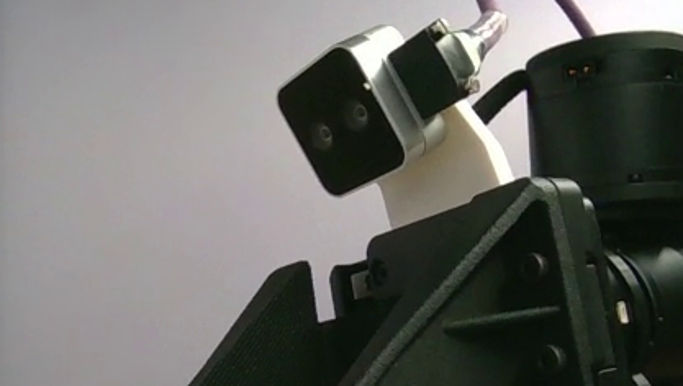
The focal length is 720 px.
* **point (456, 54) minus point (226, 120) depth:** -61.6 centimeters
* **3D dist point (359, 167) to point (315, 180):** 57.1 centimeters
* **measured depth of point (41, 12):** 90.3 centimeters
